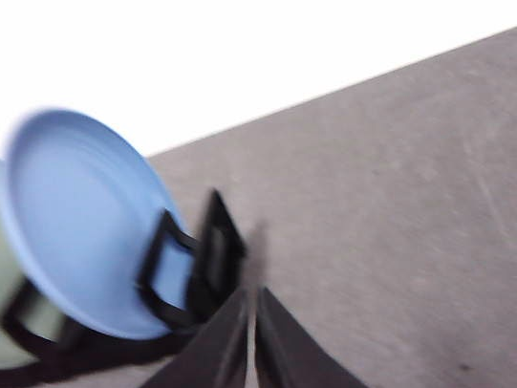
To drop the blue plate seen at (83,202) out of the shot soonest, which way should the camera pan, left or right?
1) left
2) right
2
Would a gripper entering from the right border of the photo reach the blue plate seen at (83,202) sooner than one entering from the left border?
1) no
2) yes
1
